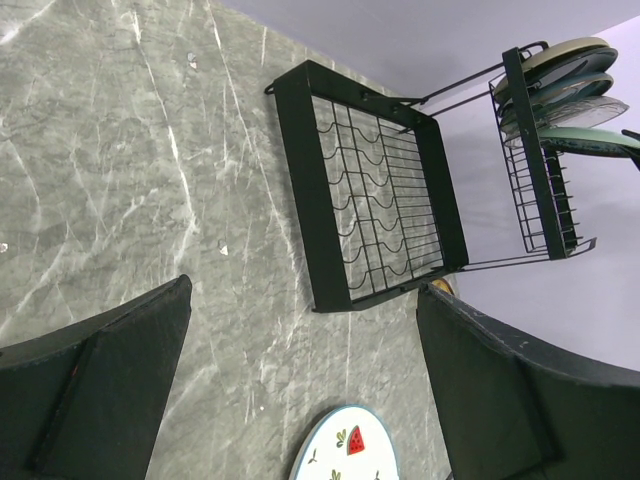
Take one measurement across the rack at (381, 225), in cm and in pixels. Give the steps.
Actual size ≈ 29.7 cm
Edges: (294, 195), (536, 135)
Size in pixels = √((536 - 294)² + (195 - 135)²) = 249 px
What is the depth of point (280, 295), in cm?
43.5
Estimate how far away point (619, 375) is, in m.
0.064
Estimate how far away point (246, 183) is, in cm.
42.7
